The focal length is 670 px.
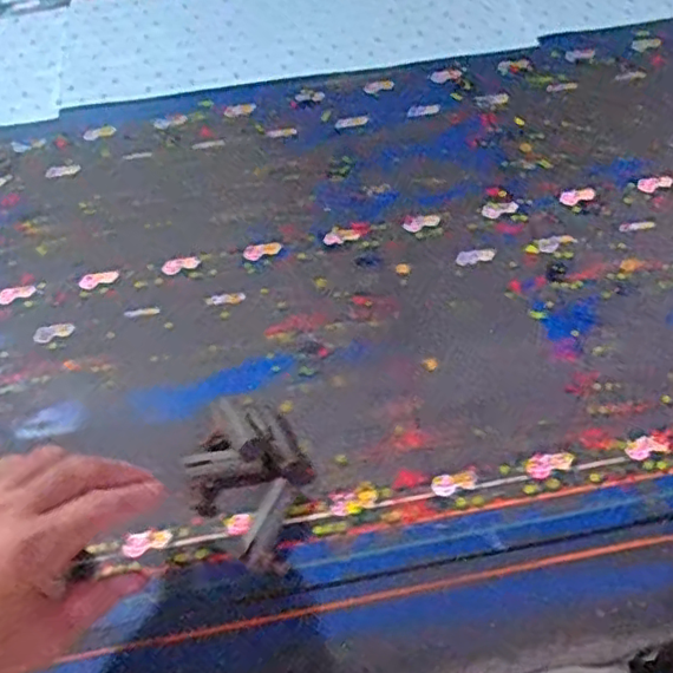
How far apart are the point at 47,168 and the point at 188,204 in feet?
0.526

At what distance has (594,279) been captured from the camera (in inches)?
22.95

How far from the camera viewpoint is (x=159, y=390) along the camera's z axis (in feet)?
1.811

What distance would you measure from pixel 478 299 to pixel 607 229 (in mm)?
143

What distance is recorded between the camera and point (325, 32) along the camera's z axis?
777 millimetres

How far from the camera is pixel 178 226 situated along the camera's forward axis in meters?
0.636

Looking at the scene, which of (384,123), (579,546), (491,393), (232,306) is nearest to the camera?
(579,546)

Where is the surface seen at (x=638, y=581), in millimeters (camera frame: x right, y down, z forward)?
(208, 169, 459)

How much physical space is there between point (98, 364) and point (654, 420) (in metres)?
0.457

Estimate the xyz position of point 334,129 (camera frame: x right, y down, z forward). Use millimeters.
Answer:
(-2, -217, 699)

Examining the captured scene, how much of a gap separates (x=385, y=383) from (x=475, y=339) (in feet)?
0.284

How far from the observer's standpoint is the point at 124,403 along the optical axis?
21.74 inches

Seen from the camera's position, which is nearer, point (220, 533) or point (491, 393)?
point (220, 533)

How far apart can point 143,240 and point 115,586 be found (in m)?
0.337

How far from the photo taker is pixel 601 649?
1.443 ft

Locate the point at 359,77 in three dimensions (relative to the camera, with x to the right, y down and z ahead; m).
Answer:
(0.026, -0.288, 0.741)

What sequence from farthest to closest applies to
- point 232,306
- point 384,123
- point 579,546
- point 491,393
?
point 384,123 → point 232,306 → point 491,393 → point 579,546

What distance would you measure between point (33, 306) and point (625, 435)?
1.681 feet

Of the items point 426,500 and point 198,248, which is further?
point 198,248

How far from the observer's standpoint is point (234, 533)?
0.487m

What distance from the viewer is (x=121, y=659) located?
17.33 inches

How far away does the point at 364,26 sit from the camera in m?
0.777

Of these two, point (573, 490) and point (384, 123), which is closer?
point (573, 490)
